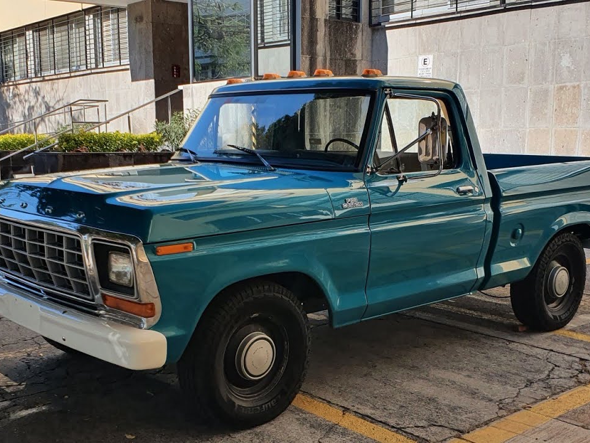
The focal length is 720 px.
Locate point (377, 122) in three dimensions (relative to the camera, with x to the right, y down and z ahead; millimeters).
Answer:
(530, -642, 4655)

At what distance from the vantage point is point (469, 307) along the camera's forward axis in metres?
6.80

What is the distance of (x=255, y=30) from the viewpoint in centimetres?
1444

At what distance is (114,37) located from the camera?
2031 centimetres

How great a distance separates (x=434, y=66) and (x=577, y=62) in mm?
2699

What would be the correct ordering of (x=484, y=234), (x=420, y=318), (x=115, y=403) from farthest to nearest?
(x=420, y=318)
(x=484, y=234)
(x=115, y=403)

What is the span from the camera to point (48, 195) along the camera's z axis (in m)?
3.90

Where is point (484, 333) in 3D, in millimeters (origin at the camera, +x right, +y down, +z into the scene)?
(1563, 926, 5968)

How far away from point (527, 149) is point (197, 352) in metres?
9.59

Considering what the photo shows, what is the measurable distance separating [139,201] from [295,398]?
1676mm

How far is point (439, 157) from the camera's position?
4749 millimetres

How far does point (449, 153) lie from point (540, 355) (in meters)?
1.67

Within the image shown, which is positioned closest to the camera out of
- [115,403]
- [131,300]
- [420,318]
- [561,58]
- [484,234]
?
[131,300]

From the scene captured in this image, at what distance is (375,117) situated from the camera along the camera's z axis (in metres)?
4.66

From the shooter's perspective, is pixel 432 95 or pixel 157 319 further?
pixel 432 95

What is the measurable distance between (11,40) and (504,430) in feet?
85.2

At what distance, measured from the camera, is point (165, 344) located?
350 cm

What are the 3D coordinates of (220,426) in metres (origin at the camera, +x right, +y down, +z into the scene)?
(-0.42, 1.14, 3.99)

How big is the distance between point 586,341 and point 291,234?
120 inches

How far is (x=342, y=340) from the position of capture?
18.7 feet

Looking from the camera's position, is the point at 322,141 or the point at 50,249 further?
the point at 322,141

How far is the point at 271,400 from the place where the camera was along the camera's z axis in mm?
4123

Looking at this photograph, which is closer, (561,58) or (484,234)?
(484,234)
